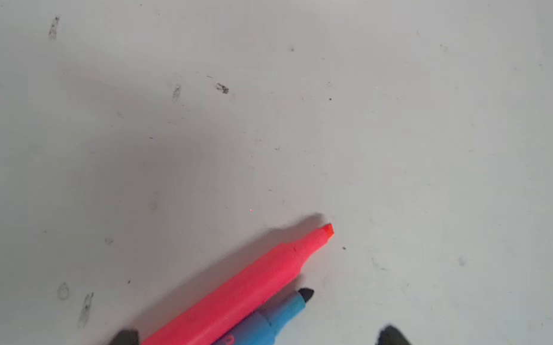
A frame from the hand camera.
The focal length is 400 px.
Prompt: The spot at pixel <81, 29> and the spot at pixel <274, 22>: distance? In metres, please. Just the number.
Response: 0.10

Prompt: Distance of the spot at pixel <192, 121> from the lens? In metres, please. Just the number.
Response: 0.19

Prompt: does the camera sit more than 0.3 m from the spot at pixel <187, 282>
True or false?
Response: False

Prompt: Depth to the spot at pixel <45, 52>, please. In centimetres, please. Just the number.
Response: 17

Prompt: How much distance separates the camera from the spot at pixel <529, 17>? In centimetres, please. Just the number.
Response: 32

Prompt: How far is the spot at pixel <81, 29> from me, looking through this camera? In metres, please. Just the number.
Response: 0.18

